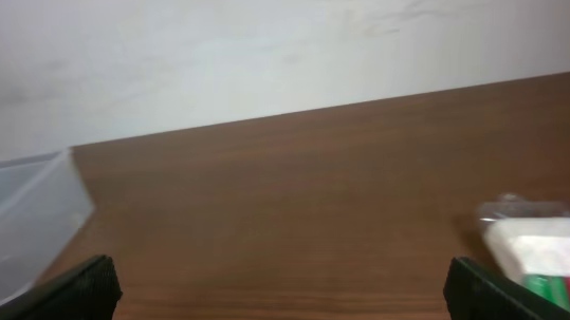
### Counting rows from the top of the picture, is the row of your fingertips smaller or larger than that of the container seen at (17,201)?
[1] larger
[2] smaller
1

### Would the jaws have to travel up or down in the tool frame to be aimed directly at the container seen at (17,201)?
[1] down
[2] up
1

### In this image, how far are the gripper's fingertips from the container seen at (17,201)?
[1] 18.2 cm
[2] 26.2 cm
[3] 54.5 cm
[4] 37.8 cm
4

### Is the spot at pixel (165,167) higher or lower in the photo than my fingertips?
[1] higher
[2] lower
1

